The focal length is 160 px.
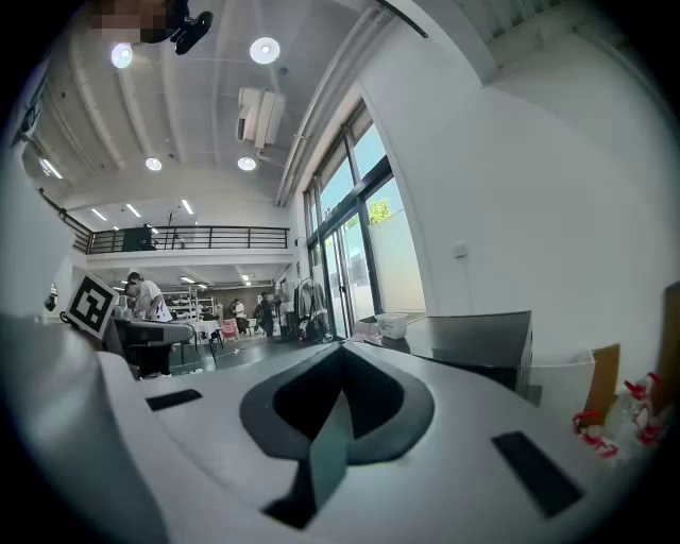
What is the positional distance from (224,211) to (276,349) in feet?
15.018

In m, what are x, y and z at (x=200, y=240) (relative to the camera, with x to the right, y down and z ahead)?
(-4.451, -0.810, 4.006)

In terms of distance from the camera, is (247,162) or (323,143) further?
(247,162)

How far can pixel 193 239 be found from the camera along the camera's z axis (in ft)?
12.832

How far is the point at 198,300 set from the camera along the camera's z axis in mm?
4345

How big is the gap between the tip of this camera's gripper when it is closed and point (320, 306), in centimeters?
374.4

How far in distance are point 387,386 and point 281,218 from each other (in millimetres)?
6260

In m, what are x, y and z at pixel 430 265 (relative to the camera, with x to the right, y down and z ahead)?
(0.746, -0.012, 1.258)

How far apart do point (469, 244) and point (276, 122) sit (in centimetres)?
494.1

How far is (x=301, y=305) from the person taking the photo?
3622mm

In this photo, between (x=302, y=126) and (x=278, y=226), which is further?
(x=278, y=226)

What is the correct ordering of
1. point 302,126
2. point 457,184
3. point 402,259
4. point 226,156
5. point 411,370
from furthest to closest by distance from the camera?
point 226,156 > point 302,126 > point 402,259 > point 457,184 > point 411,370

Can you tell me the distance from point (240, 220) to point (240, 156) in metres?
2.101

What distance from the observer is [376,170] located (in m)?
2.129

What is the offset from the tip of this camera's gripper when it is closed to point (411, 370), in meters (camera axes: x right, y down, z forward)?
(0.038, -0.006, -0.044)

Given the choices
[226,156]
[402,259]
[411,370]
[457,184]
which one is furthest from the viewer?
[226,156]

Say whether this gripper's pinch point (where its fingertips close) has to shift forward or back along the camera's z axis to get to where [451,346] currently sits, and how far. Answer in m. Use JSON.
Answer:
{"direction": "forward", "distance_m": 0.304}

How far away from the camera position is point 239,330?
15.102 ft

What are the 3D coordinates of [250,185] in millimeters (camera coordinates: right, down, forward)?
(-3391, -2978, 5035)

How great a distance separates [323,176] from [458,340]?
469.1 cm

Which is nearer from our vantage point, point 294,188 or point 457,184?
point 457,184

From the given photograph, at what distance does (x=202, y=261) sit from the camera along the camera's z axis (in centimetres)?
405.2

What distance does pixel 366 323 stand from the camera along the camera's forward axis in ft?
6.025

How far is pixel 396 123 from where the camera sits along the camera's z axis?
1401mm

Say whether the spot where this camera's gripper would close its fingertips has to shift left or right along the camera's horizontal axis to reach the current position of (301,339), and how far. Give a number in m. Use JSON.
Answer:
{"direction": "left", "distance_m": 1.046}

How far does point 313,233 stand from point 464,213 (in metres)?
3.916

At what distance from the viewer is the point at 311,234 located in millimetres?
4782
